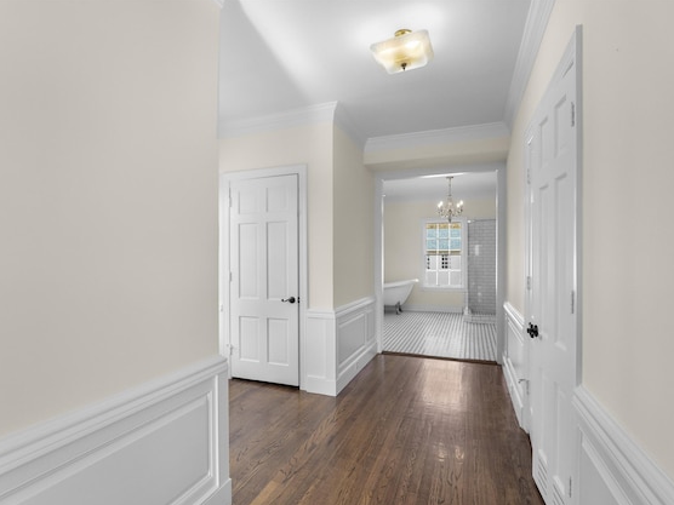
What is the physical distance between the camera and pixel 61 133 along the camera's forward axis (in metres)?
1.11

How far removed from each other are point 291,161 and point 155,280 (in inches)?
96.6

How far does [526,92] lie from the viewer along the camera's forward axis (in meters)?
2.83

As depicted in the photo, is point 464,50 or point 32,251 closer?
point 32,251

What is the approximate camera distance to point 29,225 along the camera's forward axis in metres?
1.03

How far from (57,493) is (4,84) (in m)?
1.20

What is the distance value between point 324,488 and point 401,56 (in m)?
2.60

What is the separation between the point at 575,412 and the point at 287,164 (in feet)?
9.93

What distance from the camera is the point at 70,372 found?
1137 millimetres

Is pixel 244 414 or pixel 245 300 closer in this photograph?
pixel 244 414

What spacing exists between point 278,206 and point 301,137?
2.34 feet

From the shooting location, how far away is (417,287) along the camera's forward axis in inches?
356

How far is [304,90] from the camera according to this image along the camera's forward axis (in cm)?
314

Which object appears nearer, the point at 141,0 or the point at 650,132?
the point at 650,132

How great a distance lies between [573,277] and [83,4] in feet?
6.70

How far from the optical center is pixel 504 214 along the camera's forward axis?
4.48 m

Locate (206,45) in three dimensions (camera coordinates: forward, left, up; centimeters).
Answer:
(178, 63, 101)

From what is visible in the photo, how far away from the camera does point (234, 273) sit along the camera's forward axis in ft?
12.8

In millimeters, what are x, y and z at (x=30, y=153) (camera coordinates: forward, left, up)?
(1026, 881, 286)

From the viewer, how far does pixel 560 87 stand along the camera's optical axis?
1.77 metres

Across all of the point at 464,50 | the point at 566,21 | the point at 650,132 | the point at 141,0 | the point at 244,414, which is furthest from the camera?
the point at 244,414

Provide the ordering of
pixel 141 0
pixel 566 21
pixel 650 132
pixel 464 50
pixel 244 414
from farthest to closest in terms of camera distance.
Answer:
pixel 244 414
pixel 464 50
pixel 566 21
pixel 141 0
pixel 650 132

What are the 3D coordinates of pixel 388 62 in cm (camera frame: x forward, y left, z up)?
(239, -32, 121)
